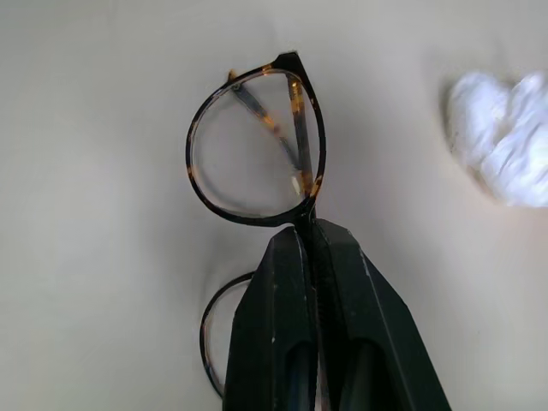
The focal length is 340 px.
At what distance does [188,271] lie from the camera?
0.118m

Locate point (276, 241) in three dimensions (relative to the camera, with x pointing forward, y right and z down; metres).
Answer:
(0.080, 0.001, 0.009)

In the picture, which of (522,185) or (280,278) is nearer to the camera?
(280,278)

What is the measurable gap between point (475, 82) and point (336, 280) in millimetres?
134

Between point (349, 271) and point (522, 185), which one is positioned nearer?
point (349, 271)

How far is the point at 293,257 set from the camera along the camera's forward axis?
2.91 inches

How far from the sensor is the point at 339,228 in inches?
3.36

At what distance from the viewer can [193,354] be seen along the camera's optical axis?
115 millimetres

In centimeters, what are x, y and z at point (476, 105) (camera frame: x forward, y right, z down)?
(14.6, 8.9, -4.3)

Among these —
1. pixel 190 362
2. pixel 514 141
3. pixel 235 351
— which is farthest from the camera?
pixel 514 141

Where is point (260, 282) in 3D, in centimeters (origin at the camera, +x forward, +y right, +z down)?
(6.9, -0.2, 1.6)

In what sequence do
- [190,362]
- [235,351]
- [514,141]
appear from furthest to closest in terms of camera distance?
[514,141]
[190,362]
[235,351]

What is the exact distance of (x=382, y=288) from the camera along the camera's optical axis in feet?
0.218

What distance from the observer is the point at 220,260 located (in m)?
0.119

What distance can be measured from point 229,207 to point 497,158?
4.55 inches

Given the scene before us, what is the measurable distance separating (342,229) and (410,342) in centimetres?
3.1

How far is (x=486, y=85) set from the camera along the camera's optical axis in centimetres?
15.0

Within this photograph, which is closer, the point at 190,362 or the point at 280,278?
the point at 280,278

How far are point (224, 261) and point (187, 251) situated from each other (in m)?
0.014

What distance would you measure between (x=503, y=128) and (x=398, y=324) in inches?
4.90

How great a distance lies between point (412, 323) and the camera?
0.064 meters

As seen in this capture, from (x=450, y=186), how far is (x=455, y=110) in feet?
0.113

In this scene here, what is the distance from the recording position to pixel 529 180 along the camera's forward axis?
15.5 centimetres
